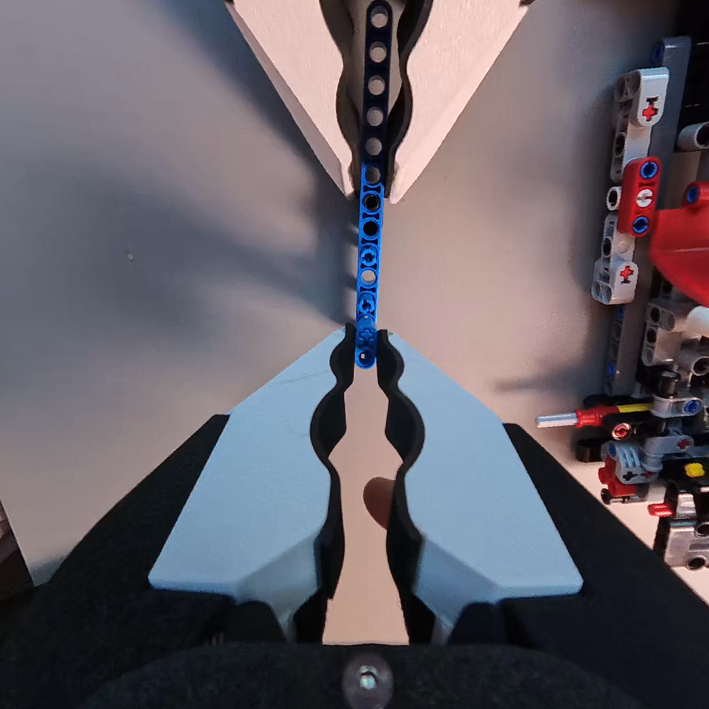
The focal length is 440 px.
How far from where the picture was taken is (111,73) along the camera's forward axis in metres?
0.147

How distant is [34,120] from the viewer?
0.152 m

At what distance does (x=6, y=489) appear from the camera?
0.203 meters

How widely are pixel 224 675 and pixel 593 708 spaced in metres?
0.041

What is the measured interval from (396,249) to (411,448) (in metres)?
0.090

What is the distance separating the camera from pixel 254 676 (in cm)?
4.9

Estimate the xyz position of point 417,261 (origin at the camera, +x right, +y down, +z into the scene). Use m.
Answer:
(0.025, -0.034, 0.166)

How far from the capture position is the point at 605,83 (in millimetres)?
144

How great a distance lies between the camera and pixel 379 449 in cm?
19.5

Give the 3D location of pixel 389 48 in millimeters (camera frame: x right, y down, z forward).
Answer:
(11, -87, 130)

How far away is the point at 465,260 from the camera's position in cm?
16.5

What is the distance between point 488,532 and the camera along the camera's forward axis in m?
0.069

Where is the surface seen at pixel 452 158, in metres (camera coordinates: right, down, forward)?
(0.035, -0.067, 0.153)

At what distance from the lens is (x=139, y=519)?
73mm
